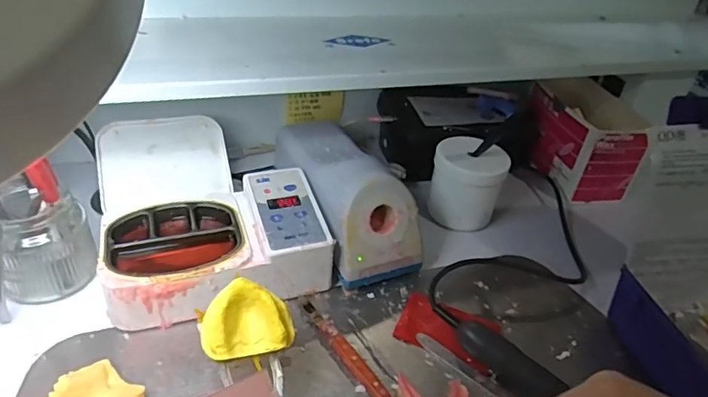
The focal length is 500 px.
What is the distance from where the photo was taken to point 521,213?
60.9 centimetres

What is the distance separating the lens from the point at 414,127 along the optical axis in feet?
2.035

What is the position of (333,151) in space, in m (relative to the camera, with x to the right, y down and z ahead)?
(-0.022, -0.051, 0.541)

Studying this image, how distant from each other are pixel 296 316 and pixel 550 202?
0.338 metres

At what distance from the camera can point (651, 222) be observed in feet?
1.689

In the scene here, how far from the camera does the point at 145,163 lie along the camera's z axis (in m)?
0.509

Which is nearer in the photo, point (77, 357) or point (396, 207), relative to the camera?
point (77, 357)

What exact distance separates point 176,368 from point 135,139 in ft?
0.809

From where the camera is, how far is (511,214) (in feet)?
2.012

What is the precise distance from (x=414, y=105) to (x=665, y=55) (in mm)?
308

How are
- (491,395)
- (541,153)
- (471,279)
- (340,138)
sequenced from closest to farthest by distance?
(491,395)
(471,279)
(340,138)
(541,153)

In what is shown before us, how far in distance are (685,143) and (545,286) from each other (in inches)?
6.96

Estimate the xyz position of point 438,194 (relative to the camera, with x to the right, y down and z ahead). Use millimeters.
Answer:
(93, -5, 551)

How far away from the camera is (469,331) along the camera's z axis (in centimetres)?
41.7

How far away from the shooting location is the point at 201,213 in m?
0.470

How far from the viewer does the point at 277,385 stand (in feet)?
1.148

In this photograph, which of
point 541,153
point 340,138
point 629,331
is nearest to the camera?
point 629,331

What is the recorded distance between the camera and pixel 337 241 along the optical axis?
0.456 m

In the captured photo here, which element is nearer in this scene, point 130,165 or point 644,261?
point 644,261

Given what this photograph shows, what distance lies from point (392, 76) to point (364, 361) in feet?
0.863

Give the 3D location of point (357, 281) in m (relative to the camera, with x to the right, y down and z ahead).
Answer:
(0.003, 0.076, 0.462)

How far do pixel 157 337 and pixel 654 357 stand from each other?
405 millimetres

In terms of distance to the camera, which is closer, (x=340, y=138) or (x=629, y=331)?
(x=629, y=331)
